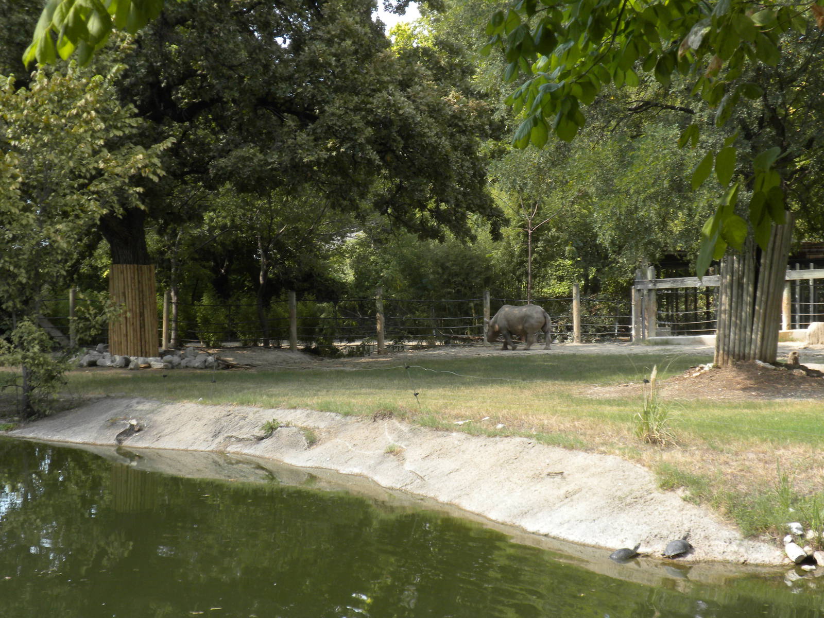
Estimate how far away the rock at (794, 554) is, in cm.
1210.0
